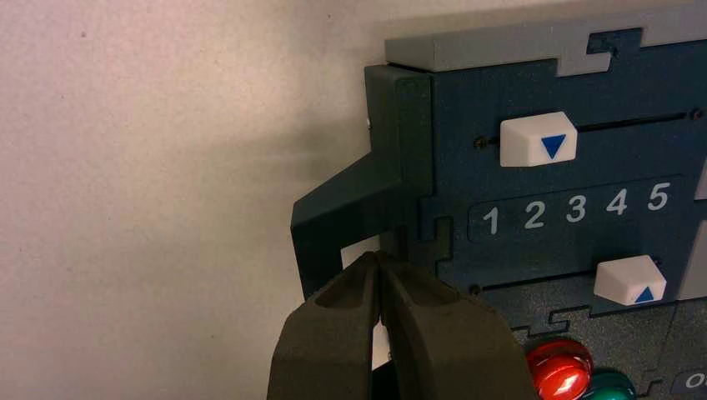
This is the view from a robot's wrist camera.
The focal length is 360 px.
How far does the camera sit from the spot at pixel (463, 222)?
[a] 2in [b] 4in
-> [b] 4in
How far does the camera sit from the spot at pixel (484, 45)? A rough figure will do.
-> 3in
How far does the camera sit from the spot at pixel (678, 329)?
[a] 6in [b] 12in
-> [a] 6in
How far does the camera sit from the spot at pixel (133, 302)?
[a] 4in [b] 8in [c] 2in
-> [b] 8in
